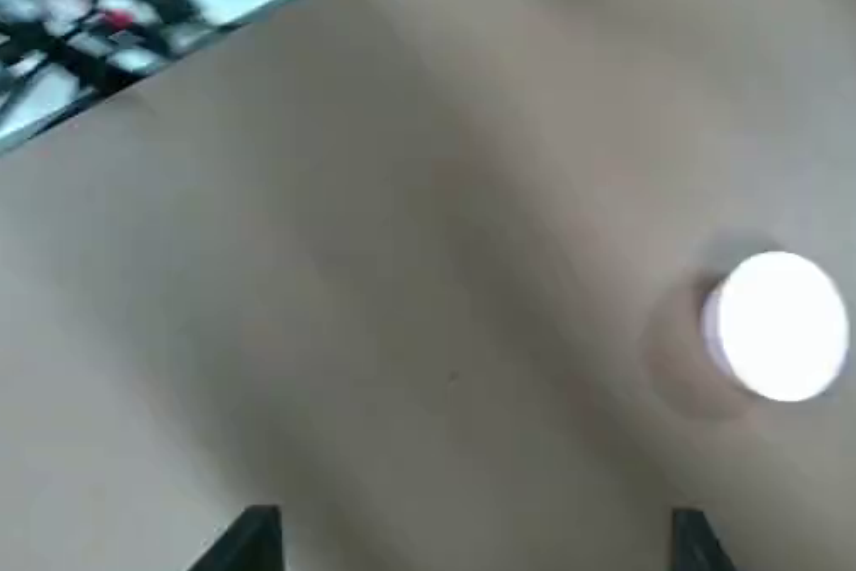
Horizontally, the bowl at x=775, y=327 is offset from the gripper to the right.
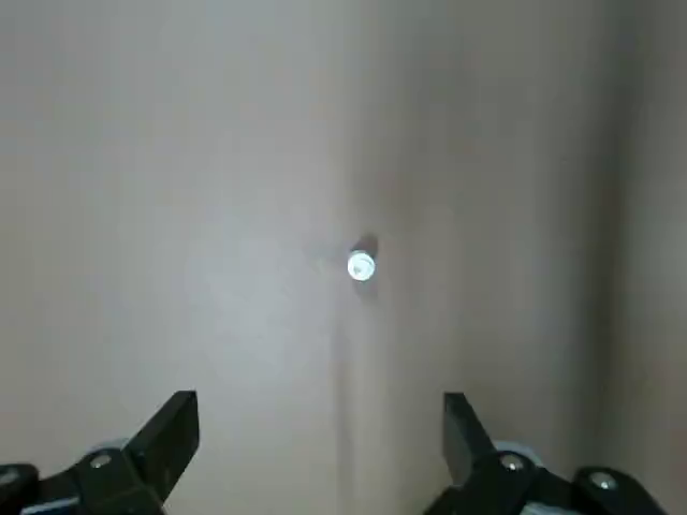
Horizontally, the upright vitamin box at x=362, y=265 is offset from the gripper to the right.
